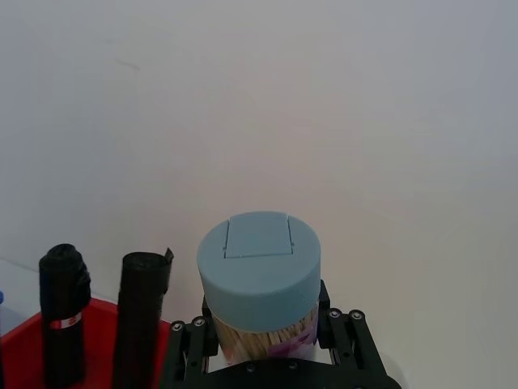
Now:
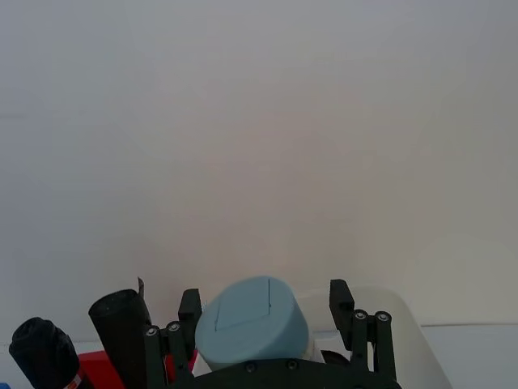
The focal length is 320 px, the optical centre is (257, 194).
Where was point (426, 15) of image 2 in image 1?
[513, 139]
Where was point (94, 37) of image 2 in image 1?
[228, 32]
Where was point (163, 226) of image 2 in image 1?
[202, 213]
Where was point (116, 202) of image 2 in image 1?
[172, 173]
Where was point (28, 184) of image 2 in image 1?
[100, 124]
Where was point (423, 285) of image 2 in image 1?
[408, 364]
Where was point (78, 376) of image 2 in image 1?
[80, 314]
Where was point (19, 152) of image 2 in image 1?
[108, 94]
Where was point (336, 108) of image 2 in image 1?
[404, 179]
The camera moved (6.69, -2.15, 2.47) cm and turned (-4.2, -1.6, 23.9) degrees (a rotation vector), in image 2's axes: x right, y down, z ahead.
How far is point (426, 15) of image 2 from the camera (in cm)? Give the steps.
In image 1: (513, 139)
Lens distortion: small
Without the rotation = (513, 139) rotated by (4.2, 1.6, -23.9) degrees = (483, 7)
Shift in x = 483 - 426 = 57 px
Pixels from centre = 483 - 257 = 226 px
Depth = (focal length × move right - pixels from centre × move ahead) / shift = (320 × 6.69 - 226 × 2.47) / 57 = (2140.8 - 558.22) / 57 = 1582.58 / 57 = 27.8 cm
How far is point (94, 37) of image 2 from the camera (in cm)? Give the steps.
In image 1: (228, 32)
Lens distortion: small
Without the rotation = (228, 32) rotated by (4.2, 1.6, -23.9) degrees = (166, 28)
Shift in x = 166 - 94 = 72 px
Pixels from centre = 166 - 257 = -91 px
Depth = (focal length × move right - pixels from centre × move ahead) / shift = (320 × 6.69 - (-91) × 2.47) / 72 = (2140.8 - (-224.77)) / 72 = 2365.57 / 72 = 32.9 cm
